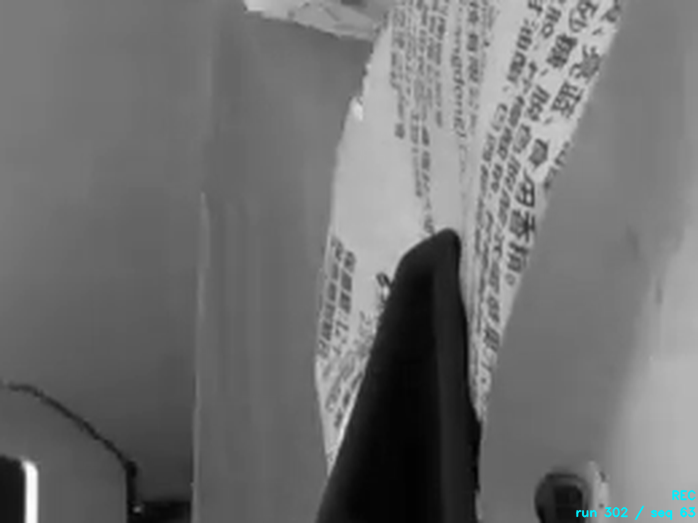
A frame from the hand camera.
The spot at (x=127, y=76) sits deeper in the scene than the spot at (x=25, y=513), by fifty-eight centimetres.
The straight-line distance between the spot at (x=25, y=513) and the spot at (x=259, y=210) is fifty-eight centimetres.
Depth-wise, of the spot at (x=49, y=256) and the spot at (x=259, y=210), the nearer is the spot at (x=259, y=210).
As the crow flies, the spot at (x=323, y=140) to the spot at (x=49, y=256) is eighty-seven centimetres.
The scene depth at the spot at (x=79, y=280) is one hundred twenty-eight centimetres.
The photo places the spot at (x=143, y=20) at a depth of one hundred fifty-seven centimetres.
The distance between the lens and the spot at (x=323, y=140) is fifty-two centimetres.
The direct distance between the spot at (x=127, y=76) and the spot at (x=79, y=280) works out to thirty-nine centimetres.
